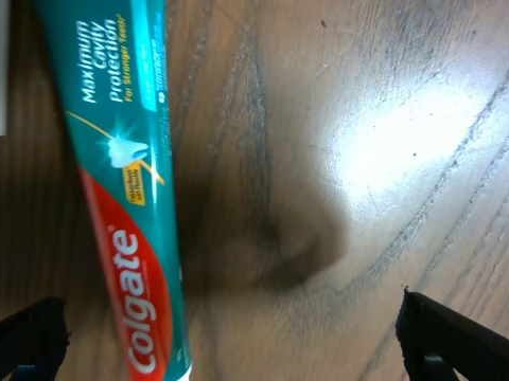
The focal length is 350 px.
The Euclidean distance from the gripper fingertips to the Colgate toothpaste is 8 centimeters.
